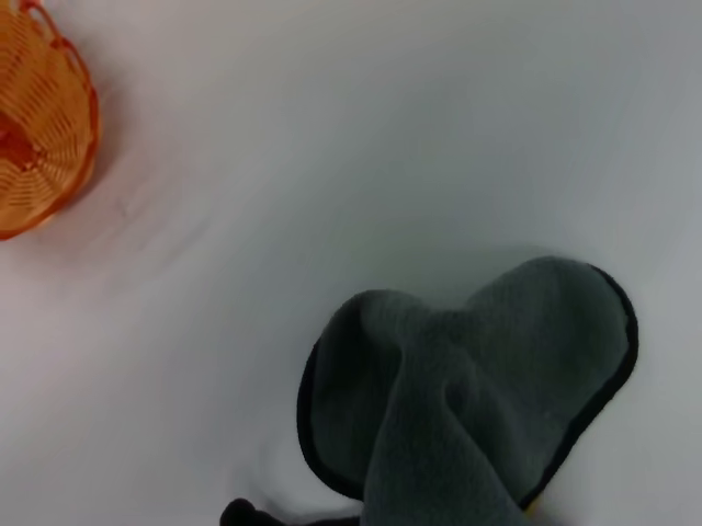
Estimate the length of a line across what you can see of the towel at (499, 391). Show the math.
True size ≈ 15.5 cm
Opposite edges: (298, 391), (618, 391)
Size in the image = 618 - 298 = 320 px
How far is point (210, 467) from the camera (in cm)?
35.4
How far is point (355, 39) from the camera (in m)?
0.354
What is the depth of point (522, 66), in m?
0.352
